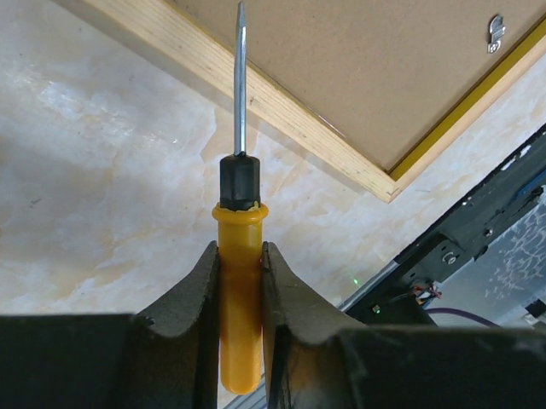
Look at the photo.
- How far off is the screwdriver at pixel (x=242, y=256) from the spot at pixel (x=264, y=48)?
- 9.2cm
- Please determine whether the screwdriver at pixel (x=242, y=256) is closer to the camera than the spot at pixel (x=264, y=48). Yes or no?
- Yes
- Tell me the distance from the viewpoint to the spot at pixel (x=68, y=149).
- 15.6cm
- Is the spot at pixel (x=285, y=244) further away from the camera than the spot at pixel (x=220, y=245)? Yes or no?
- Yes
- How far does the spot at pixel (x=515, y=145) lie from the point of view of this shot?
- 32.6cm
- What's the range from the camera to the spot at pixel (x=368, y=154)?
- 23.4cm
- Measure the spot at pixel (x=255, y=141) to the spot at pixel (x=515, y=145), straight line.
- 24.9cm
